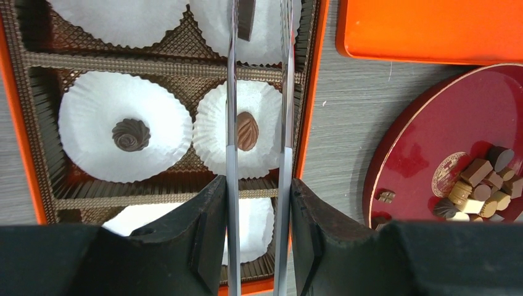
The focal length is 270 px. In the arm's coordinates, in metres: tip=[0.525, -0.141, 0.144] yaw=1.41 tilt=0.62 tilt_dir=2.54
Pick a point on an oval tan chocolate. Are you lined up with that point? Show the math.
Oval tan chocolate: pixel (247, 126)
Spot straight below the gripper: (223, 132)
Error right in the image ≈ 0.020 m
Error up in the image ≈ 0.007 m
Image right, in the arm's axes = (cos(yaw), sin(yaw)) = (cos(1.41), sin(1.41)) = (0.160, 0.987)
Image up, in the arm's axes = (-sin(yaw), cos(yaw)) = (-0.987, 0.160)
Move = error right × image right + error up × image up = 0.020 × (0.160, 0.987) + 0.007 × (-0.987, 0.160) = (-0.004, 0.021) m
Target = tip + move = (0.525, -0.141) + (-0.004, 0.021) = (0.521, -0.120) m
Length of the move = √((-0.004)² + 0.021²) = 0.021 m
Lined up (within 0.02 m)? 0.021 ≥ 0.02, so no
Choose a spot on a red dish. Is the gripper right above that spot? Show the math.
Red dish: pixel (464, 117)
Spot straight below the gripper: (223, 132)
Error right in the image ≈ 0.309 m
Error up in the image ≈ -0.004 m
Image right, in the arm's axes = (cos(yaw), sin(yaw)) = (cos(1.41), sin(1.41)) = (0.160, 0.987)
Image up, in the arm's axes = (-sin(yaw), cos(yaw)) = (-0.987, 0.160)
Move = error right × image right + error up × image up = 0.309 × (0.160, 0.987) + (-0.004) × (-0.987, 0.160) = (0.053, 0.304) m
Target = tip + move = (0.525, -0.141) + (0.053, 0.304) = (0.578, 0.163) m
Length of the move = √(0.053² + 0.304²) = 0.309 m
Lined up (within 0.02 m)? 0.309 ≥ 0.02, so no
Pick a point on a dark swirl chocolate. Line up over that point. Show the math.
Dark swirl chocolate: pixel (131, 135)
Spot straight below the gripper: (223, 132)
Error right in the image ≈ -0.078 m
Error up in the image ≈ 0.008 m
Image right, in the arm's axes = (cos(yaw), sin(yaw)) = (cos(1.41), sin(1.41)) = (0.160, 0.987)
Image up, in the arm's axes = (-sin(yaw), cos(yaw)) = (-0.987, 0.160)
Move = error right × image right + error up × image up = -0.078 × (0.160, 0.987) + 0.008 × (-0.987, 0.160) = (-0.020, -0.076) m
Target = tip + move = (0.525, -0.141) + (-0.020, -0.076) = (0.505, -0.217) m
Length of the move = √((-0.020)² + (-0.076)²) = 0.079 m
Lined up before the move (within 0.02 m)? 0.079 ≥ 0.02, so no
